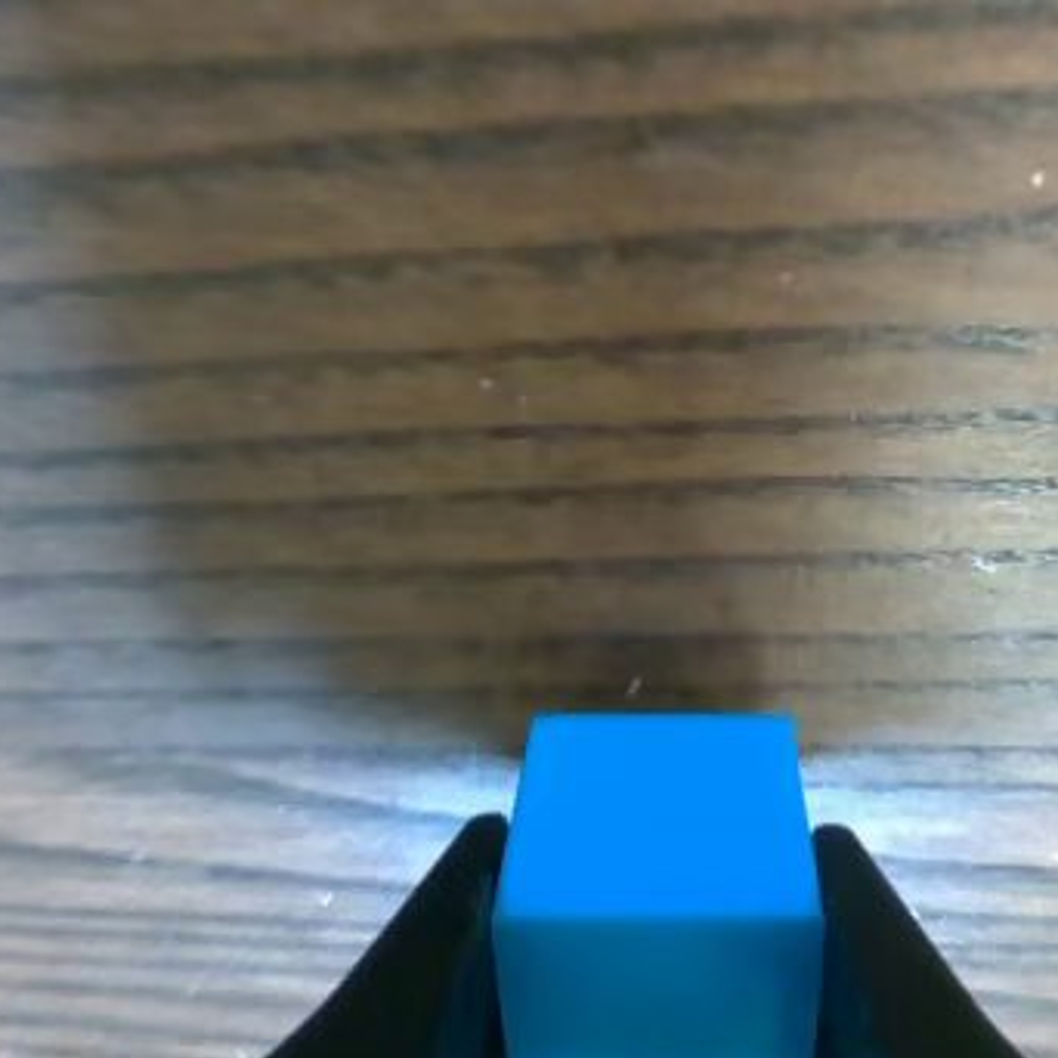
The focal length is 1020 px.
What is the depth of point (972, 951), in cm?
12.7
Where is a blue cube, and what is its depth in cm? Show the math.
Location: (657, 898)
Edge pixels: (496, 914), (821, 914)
Apparent size = 821 - 496 = 325 px
Physical size ~ 2.5 cm
Distance = focal length * physical size / apparent size = 1020 * 2.5 / 325 = 7.8 cm
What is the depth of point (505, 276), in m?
0.091
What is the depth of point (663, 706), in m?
0.110
